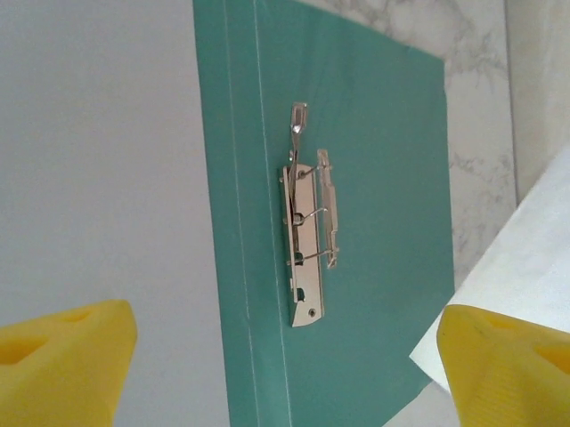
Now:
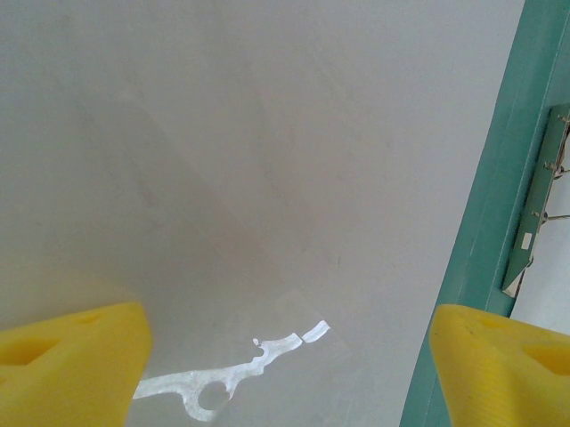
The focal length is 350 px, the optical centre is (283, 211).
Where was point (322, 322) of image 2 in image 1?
out of view
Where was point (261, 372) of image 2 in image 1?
out of view
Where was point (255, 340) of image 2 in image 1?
out of view
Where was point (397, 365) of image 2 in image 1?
out of view
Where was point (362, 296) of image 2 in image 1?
out of view
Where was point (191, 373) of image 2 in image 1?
out of view
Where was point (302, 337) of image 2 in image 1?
out of view
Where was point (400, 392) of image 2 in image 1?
out of view
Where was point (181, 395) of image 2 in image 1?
out of view
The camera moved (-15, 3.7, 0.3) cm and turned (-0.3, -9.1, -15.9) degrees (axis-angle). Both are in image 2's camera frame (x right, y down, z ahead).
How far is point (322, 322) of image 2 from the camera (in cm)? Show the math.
In image 1: out of view, so can't triangulate
Estimated depth ≈ 12.1 cm
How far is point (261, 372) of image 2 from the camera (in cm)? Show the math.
In image 1: out of view, so can't triangulate
Estimated depth ≈ 11.2 cm
